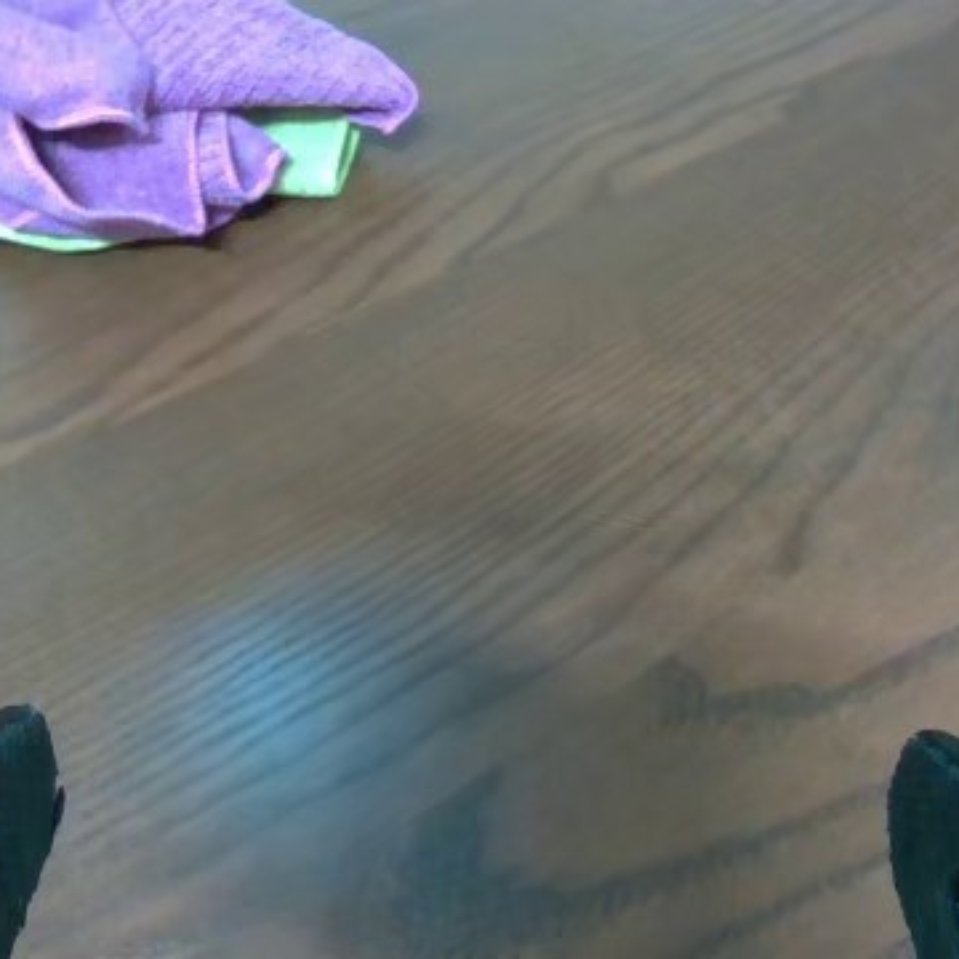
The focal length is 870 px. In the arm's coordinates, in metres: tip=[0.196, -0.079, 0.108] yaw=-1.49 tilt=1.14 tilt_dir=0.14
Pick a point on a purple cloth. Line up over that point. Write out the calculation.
Purple cloth: at (59, 97)
Where the gripper would land: below the picture
Error right in the picture ≈ -0.175 m
Error up in the picture ≈ 0.305 m
Picture right, in the arm's axes = (cos(yaw), sin(yaw)) = (cos(-1.49), sin(-1.49)) = (0.081, -0.997)
Picture up, in the arm's axes = (-sin(yaw), cos(yaw)) = (0.997, 0.081)
Move = error right × picture right + error up × picture up = -0.175 × (0.081, -0.997) + 0.305 × (0.997, 0.081) = (0.290, 0.199) m
Target = tip + move = (0.196, -0.079) + (0.290, 0.199) = (0.486, 0.120) m
Distance to move = √(0.290² + 0.199²) = 0.352 m
Already lined up (within 0.02 m)? 0.352 ≥ 0.02, so no
